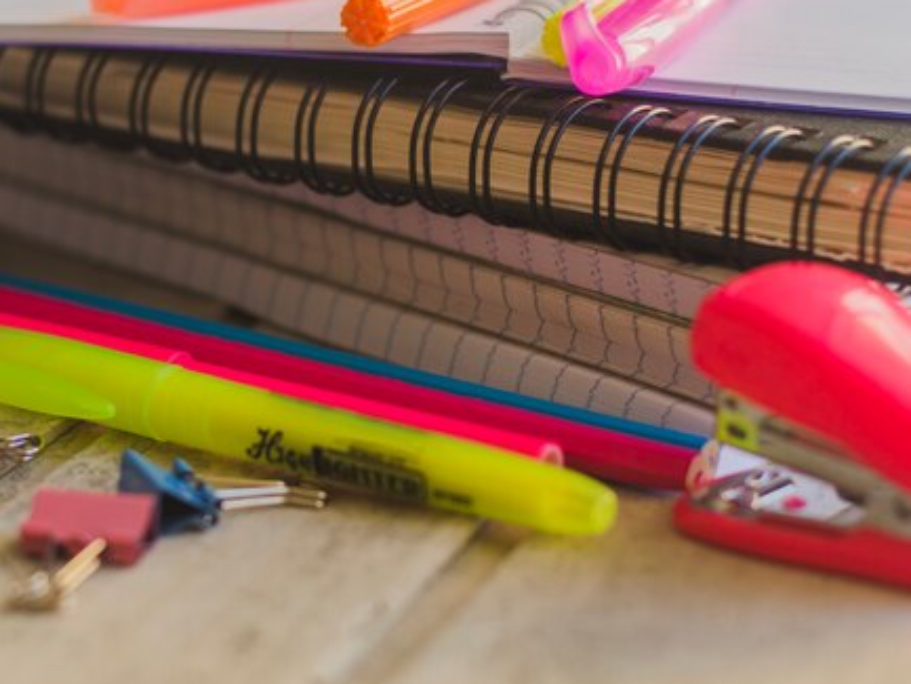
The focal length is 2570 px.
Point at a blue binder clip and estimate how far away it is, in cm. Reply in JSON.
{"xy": [171, 493], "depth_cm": 43.3}
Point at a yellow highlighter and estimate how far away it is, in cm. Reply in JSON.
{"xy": [268, 430], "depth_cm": 44.9}
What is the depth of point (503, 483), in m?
0.430
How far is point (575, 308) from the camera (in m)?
0.473
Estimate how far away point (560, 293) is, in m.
0.476
